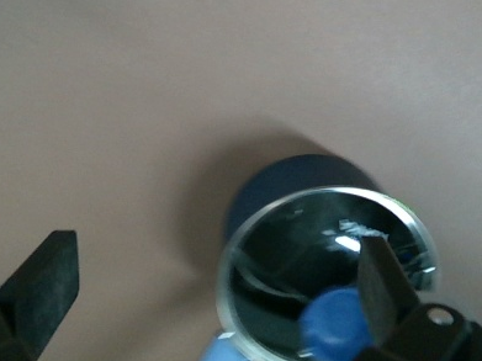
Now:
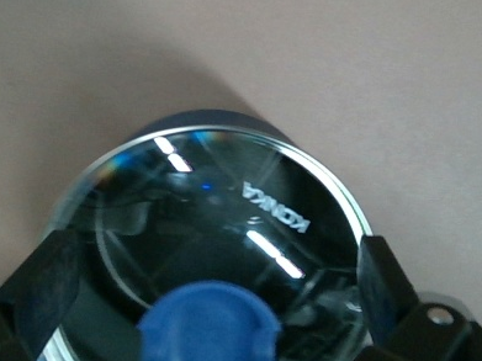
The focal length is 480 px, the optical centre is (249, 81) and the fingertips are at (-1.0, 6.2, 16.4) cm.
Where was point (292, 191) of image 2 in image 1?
[372, 218]
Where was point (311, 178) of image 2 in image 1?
[381, 208]
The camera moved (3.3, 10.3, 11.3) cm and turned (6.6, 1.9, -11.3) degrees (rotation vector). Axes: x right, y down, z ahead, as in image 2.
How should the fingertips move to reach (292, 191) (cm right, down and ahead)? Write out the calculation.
Match in image 1: (372, 218)
Lens distortion: small
With the camera's turn undone = (372, 218) rotated by (-6.6, -1.9, 11.3) degrees = (324, 300)
Shift in y = 300 − 191 = 109 px
Pixels from centre = 300 − 81 = 219 px
Depth = (focal length × move down − pixels from centre × move ahead) / shift = (480 × 10.3 − 219 × 11.3) / 109 = (4944 − 2474.7) / 109 = 2469.3 / 109 = 22.7 cm
Right of the camera = (x − centre x) × depth / focal length = (292 − 249) × 22.7 / 480 = 2.0 cm
Down from the camera = (y − centre y) × depth / focal length = (191 − 81) × 22.7 / 480 = 5.2 cm
From the fingertips = (right, down, depth) − fingertips = (2.0, 5.2, 22.7) − (-1.0, 6.2, 16.4) = (3.0, -1.0, 6.3) cm
Between the fingers? no
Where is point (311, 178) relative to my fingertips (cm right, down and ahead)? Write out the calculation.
Match in image 1: (381, 208)
Lens distortion: small
With the camera's turn undone = (381, 208) rotated by (-6.6, -1.9, 11.3) degrees = (335, 291)
Shift in y = 291 − 178 = 113 px
Pixels from centre = 291 − 81 = 210 px
Depth = (focal length × move down − pixels from centre × move ahead) / shift = (480 × 10.3 − 210 × 11.3) / 113 = (4944 − 2373) / 113 = 2571 / 113 = 22.8 cm
Right of the camera = (x − centre x) × depth / focal length = (311 − 249) × 22.8 / 480 = 2.9 cm
Down from the camera = (y − centre y) × depth / focal length = (178 − 81) × 22.8 / 480 = 4.6 cm
From the fingertips = (right, down, depth) − fingertips = (2.9, 4.6, 22.8) − (-1.0, 6.2, 16.4) = (3.9, -1.6, 6.4) cm
Between the fingers? no
